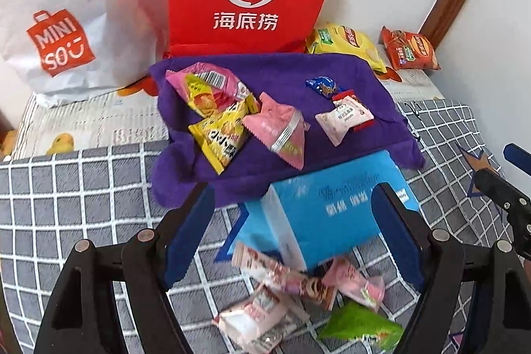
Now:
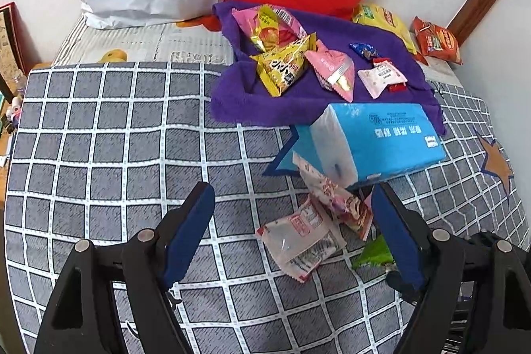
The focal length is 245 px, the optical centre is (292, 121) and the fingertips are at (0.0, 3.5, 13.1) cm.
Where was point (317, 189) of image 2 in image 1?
[266, 279]
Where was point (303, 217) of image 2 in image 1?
[256, 305]
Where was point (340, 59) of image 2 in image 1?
[287, 117]
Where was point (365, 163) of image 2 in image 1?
[314, 250]
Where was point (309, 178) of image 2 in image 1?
[252, 273]
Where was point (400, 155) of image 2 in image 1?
[358, 228]
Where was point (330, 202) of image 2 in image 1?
[281, 288]
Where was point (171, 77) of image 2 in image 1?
[113, 164]
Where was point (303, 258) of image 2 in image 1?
[263, 337]
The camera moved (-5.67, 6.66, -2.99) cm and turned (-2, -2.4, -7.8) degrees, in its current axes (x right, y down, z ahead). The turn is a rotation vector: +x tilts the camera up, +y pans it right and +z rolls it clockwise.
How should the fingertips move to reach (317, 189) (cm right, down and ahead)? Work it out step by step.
Match in image 1: (266, 279)
Lens distortion: too large to triangulate
Depth by eye ≈ 21.6 cm
Right of the camera ≈ 2.2 cm
Down from the camera ≈ 6.2 cm
From the fingertips = (right, down, depth) − fingertips = (2.2, 6.2, 21.6) − (0.0, 3.5, 13.1) = (2.2, 2.7, 8.5) cm
Would the fingertips close on that exact spot? no
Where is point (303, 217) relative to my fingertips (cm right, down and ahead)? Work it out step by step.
Match in image 1: (256, 305)
Lens distortion: too large to triangulate
Depth by eye ≈ 21.0 cm
Right of the camera ≈ 0.9 cm
Down from the camera ≈ 8.7 cm
From the fingertips = (right, down, depth) − fingertips = (0.9, 8.7, 21.0) − (0.0, 3.5, 13.1) = (0.9, 5.2, 7.9) cm
Would the fingertips close on that exact spot? no
